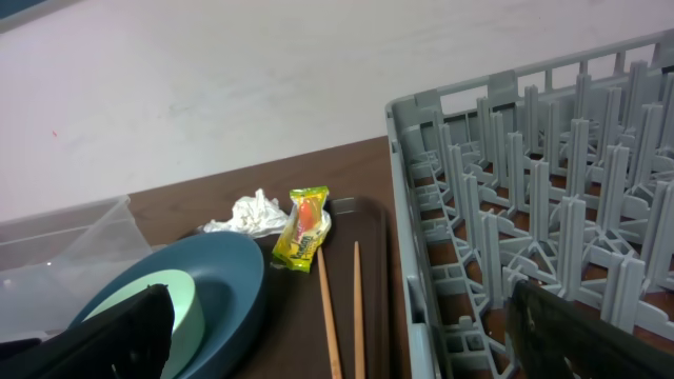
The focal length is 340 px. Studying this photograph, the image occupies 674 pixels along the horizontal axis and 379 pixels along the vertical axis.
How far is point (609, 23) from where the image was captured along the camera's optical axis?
484mm

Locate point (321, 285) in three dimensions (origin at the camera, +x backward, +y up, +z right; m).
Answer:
(-0.331, -0.095, -0.012)

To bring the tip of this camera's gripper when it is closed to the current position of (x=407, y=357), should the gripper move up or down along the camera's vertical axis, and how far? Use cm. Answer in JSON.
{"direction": "down", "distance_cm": 8.9}

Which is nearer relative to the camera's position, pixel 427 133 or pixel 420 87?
pixel 427 133

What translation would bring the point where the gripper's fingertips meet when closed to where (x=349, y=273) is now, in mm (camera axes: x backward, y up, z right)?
(-245, -50, 15)

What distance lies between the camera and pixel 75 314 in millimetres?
371

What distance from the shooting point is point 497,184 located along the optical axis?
383 millimetres

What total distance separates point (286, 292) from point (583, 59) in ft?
1.417

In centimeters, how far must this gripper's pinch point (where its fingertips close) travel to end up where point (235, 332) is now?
20.0

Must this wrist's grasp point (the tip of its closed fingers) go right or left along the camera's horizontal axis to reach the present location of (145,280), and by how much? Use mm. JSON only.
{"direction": "left", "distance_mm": 191}

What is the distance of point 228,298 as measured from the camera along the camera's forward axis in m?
0.358

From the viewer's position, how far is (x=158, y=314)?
0.088 m

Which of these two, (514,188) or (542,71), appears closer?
(514,188)

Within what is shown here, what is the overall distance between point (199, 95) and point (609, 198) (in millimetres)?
593

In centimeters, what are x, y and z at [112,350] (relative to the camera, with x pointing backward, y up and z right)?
(-7.1, -3.4, -4.6)

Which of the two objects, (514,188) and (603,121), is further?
(603,121)

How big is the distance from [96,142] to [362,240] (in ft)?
2.005

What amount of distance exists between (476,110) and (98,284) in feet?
1.630

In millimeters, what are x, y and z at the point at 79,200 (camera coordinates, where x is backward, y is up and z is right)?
(-766, -29, -575)

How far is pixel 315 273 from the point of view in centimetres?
35.5

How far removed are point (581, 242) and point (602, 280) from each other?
48 mm

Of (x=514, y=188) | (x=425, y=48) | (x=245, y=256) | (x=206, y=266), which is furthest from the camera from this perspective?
(x=425, y=48)

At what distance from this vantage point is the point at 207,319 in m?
0.340

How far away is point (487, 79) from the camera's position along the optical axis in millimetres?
425

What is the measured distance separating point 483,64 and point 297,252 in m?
0.407

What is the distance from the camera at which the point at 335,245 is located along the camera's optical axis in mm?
382

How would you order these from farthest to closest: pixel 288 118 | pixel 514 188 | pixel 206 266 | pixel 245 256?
pixel 288 118
pixel 206 266
pixel 245 256
pixel 514 188
